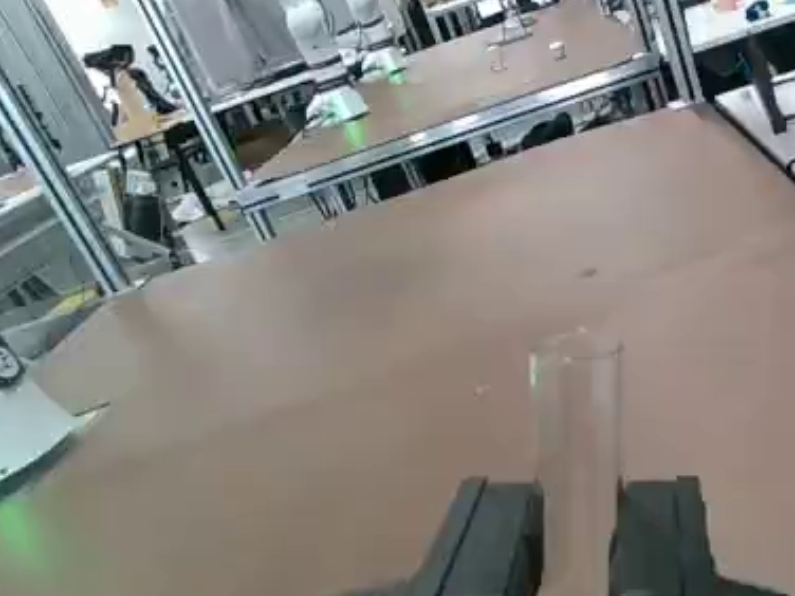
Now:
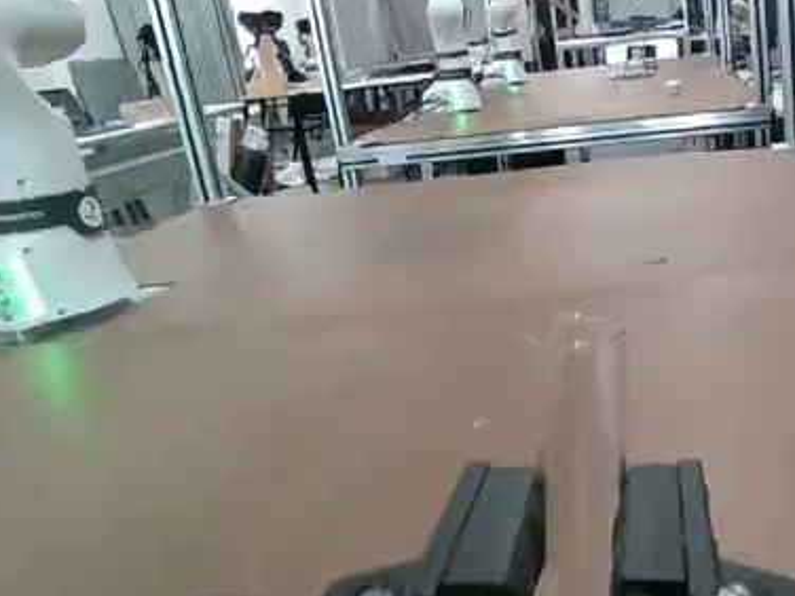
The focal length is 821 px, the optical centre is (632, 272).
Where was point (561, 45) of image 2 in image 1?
[431, 12]
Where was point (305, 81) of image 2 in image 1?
[175, 110]
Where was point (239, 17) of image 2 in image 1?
[85, 60]
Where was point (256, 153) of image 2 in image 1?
[146, 198]
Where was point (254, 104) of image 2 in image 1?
[129, 148]
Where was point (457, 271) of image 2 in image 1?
[396, 326]
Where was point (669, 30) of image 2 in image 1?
out of view
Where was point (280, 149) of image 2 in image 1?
[168, 183]
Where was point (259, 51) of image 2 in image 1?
[117, 91]
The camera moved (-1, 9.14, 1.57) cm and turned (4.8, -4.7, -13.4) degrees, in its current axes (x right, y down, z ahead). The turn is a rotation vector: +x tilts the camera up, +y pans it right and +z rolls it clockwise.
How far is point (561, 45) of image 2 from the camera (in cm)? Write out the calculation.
Same point in image 1: (431, 12)
Lens distortion: small
Without the rotation = (431, 12) rotated by (-4.8, 4.7, 13.4) degrees = (560, 58)
Shift in y = 58 - 45 = 13 px
Pixels from centre = 58 - 272 = -214 px
Depth = (focal length * move down - pixels from centre * move ahead) / shift = (821 * 9.14 - (-214) * 1.57) / 13 = (7503.94 - (-335.98)) / 13 = 7839.92 / 13 = 603.1 cm
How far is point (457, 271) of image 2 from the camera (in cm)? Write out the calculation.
Same point in image 1: (396, 326)
Lens distortion: small
Without the rotation = (396, 326) rotated by (-4.8, 4.7, 13.4) degrees = (452, 345)
Shift in y = 345 - 271 = 74 px
Pixels from centre = 345 - 272 = 73 px
Depth = (focal length * move down - pixels from centre * move ahead) / shift = (821 * 9.14 - 73 * 1.57) / 74 = (7503.94 - 114.61) / 74 = 7389.33 / 74 = 99.9 cm
